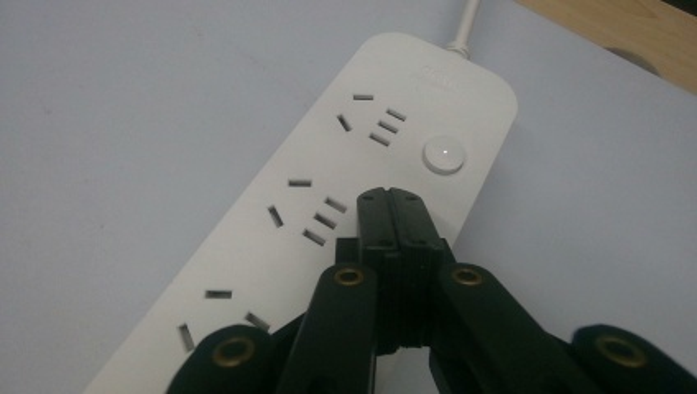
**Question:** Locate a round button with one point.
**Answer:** (x=443, y=155)

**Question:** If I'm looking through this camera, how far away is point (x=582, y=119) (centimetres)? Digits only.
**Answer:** 16.8

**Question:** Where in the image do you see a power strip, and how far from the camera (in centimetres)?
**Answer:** (x=329, y=189), 11.4 cm

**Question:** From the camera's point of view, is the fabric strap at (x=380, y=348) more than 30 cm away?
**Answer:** not in the image

